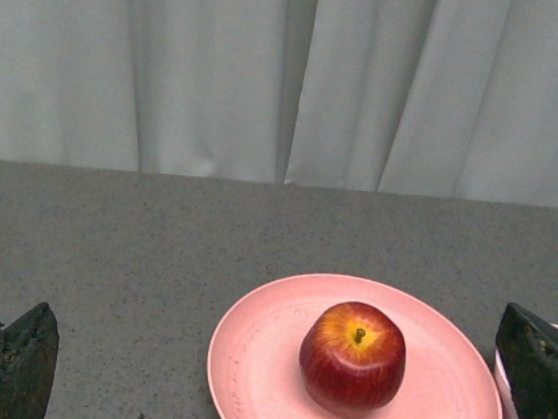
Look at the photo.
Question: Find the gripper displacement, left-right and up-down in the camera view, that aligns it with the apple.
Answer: Adjust 8.5 cm right and 20.1 cm down.

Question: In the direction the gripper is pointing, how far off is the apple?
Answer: Around 20.7 cm to go.

